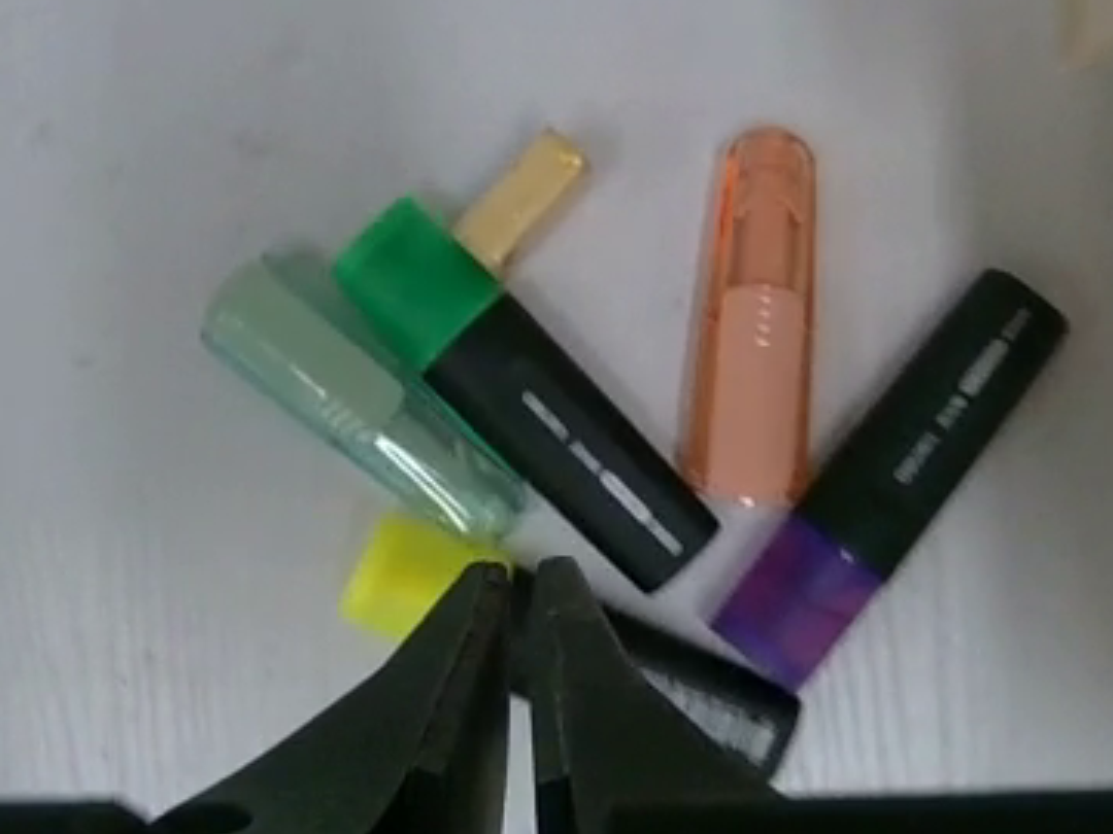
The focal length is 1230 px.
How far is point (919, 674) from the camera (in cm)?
28.1
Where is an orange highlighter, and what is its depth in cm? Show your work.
Position in the image: (755, 341)
Edges: (742, 502), (766, 129)
Size in pixels = √((766 − 742)² + (502 − 129)²) = 374 px
Physical size ≈ 8.5 cm
Depth = focal length × physical size ÷ size in pixels = 1230 × 8.5 ÷ 374 = 28.0 cm
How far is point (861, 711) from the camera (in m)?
0.281
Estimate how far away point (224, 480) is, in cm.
28.5
